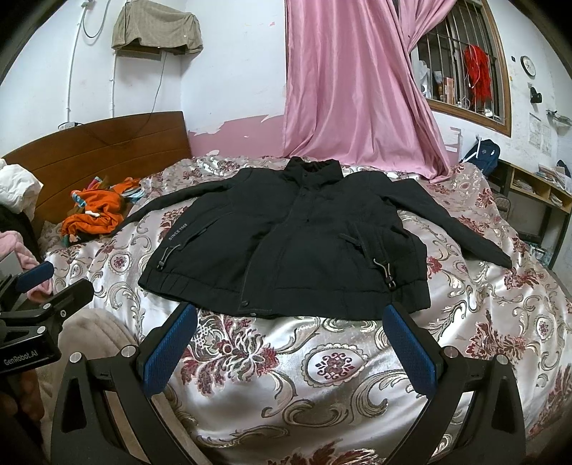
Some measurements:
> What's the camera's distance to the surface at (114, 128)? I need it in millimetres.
859 mm
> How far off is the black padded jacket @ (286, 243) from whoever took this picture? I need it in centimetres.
33.0 cm
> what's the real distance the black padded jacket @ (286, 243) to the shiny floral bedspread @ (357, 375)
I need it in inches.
8.2 in
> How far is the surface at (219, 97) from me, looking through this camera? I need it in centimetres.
139.9 cm
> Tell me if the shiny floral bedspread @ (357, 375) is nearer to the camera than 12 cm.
no
